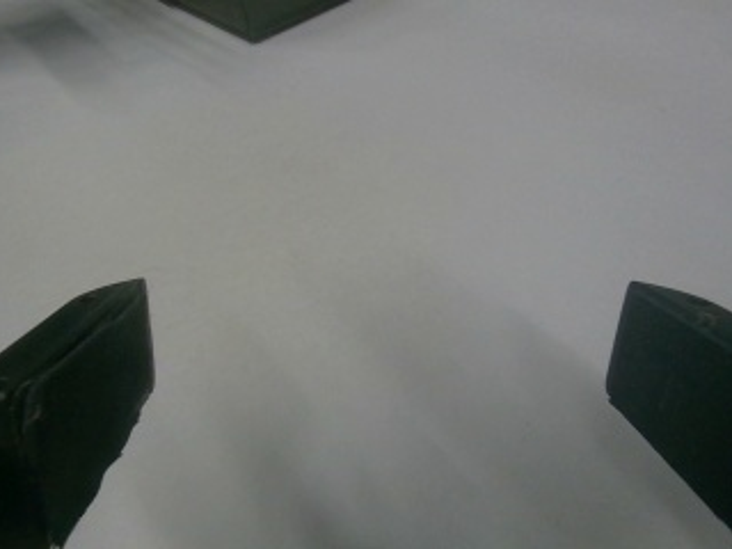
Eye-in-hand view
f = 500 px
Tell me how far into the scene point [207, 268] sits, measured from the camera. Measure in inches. 7.4 in
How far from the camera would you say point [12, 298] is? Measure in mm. 183 mm
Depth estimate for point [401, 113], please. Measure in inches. 9.8 in
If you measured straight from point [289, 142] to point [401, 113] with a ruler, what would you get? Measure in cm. 5.8 cm
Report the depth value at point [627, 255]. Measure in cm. 18.2 cm
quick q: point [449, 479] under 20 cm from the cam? Yes
